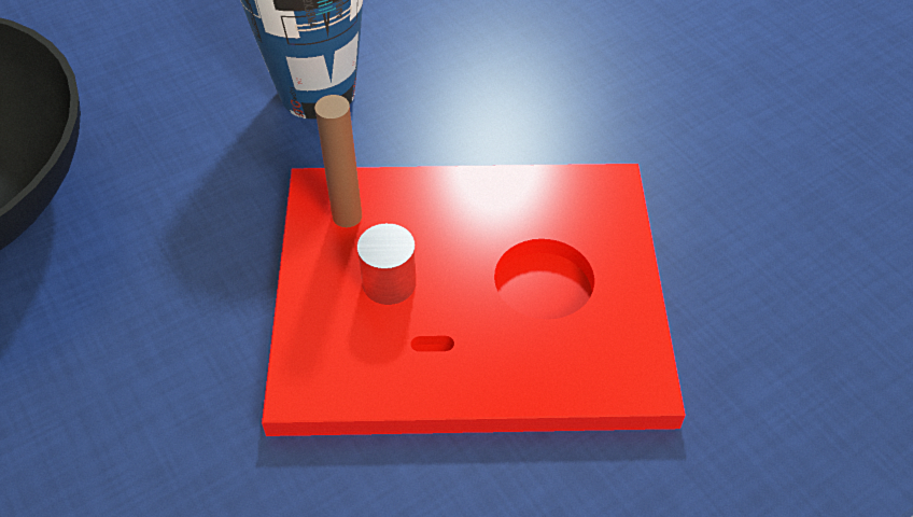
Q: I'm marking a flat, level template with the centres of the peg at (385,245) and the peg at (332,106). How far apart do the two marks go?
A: roughly 0.037 m
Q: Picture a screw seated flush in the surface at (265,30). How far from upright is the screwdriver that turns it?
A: roughly 82°
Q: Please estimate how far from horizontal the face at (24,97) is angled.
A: roughly 46°
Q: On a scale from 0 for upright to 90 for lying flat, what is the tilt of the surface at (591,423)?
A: roughly 0°
